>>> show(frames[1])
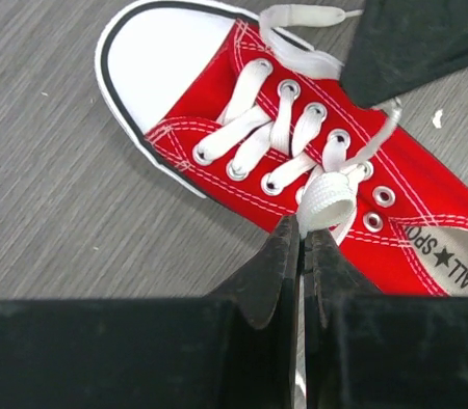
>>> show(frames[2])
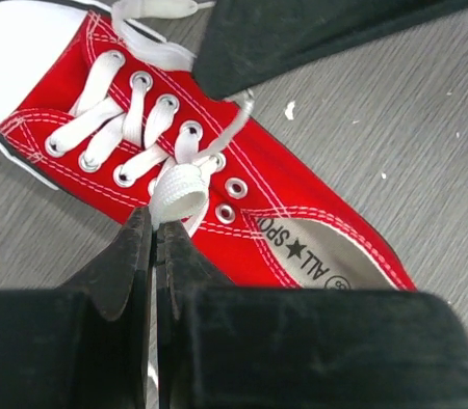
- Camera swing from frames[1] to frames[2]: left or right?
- right
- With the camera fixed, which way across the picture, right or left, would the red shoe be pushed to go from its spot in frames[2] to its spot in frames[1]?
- right
